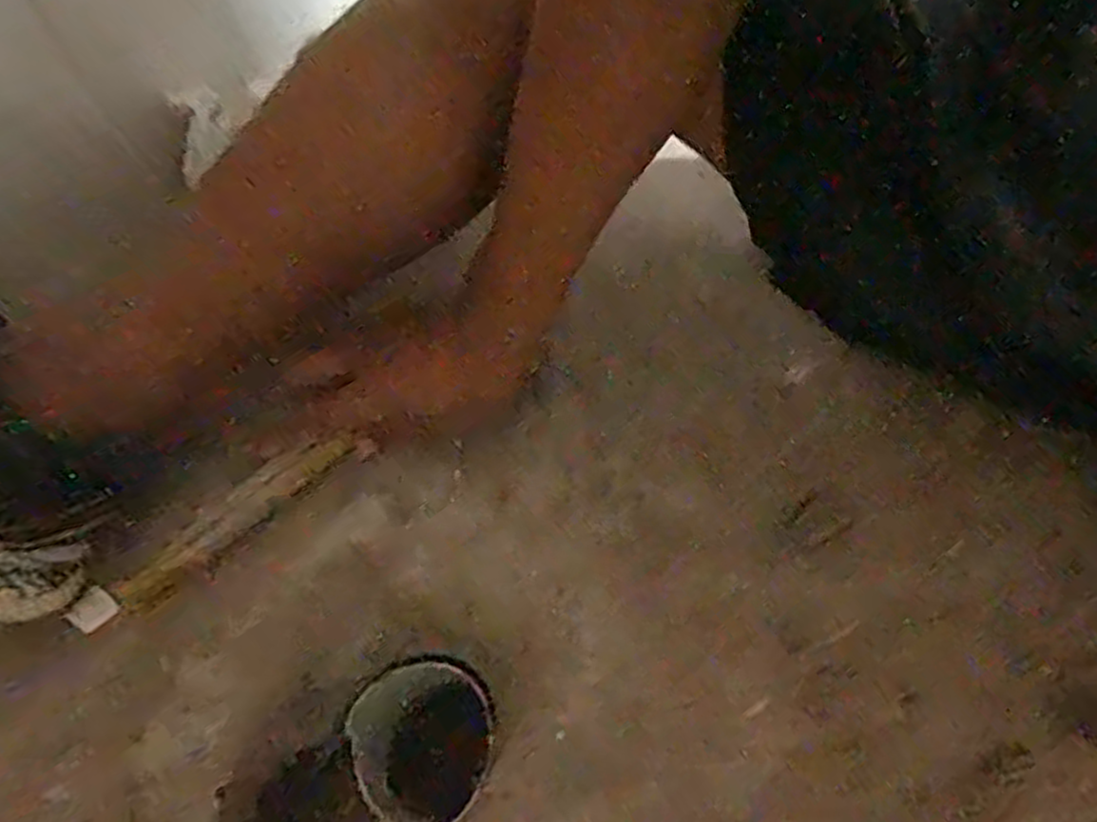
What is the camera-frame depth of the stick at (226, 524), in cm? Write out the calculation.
Edges: (78, 632), (335, 438)
True size parallel to the image plane ≈ 18.1 cm
Size in the image = √((335 − 78)² + (632 − 438)²) = 322 px
Focal length ≈ 760 px
Distance = focal length × true size / size in the image = 760 × 18.1 / 322 = 42.7 cm
